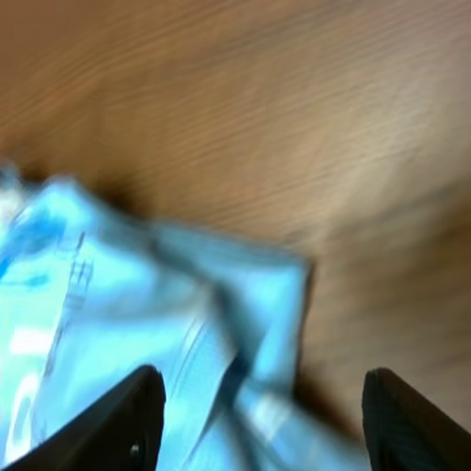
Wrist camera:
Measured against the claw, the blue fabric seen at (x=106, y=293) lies left.
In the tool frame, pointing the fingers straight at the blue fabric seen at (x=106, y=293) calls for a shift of 7 cm to the left and 3 cm down.
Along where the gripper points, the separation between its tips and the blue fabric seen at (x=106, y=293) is 9 cm.
